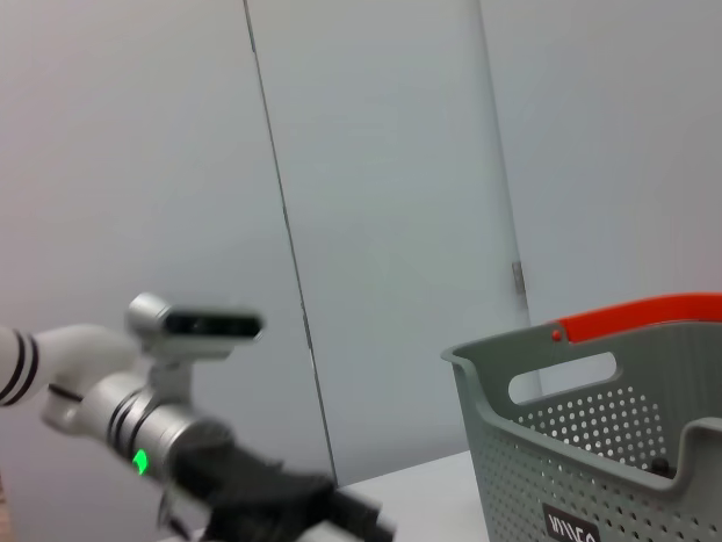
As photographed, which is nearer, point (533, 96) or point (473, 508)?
point (473, 508)

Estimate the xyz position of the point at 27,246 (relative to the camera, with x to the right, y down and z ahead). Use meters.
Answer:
(-0.423, -0.031, 0.908)

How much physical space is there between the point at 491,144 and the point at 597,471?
2.118ft

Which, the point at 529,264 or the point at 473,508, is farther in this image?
the point at 529,264

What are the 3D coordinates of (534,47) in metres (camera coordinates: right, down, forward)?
(0.216, -0.278, 0.877)

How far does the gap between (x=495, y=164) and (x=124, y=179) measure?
1.614ft

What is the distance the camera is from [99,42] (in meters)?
0.91

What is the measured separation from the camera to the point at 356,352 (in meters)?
0.96

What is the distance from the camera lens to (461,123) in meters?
0.96

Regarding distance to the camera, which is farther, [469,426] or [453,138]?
[453,138]

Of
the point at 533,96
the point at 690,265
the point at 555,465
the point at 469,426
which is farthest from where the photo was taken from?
the point at 533,96

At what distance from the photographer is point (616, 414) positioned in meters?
0.64

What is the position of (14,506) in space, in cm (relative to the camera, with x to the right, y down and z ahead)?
(-44.8, 30.5, 92.4)

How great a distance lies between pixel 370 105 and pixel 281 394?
409 millimetres

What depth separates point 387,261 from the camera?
0.96 m

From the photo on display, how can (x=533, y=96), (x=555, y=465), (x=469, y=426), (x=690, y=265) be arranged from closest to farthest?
(x=555, y=465) → (x=469, y=426) → (x=690, y=265) → (x=533, y=96)

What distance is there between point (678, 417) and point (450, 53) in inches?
21.93

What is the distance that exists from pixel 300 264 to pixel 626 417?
47.0 centimetres

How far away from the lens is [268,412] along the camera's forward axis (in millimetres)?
954

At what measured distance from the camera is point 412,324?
3.175 ft

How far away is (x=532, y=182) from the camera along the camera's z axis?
3.001ft

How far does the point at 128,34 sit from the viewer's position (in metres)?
0.91

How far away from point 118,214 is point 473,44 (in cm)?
52.1
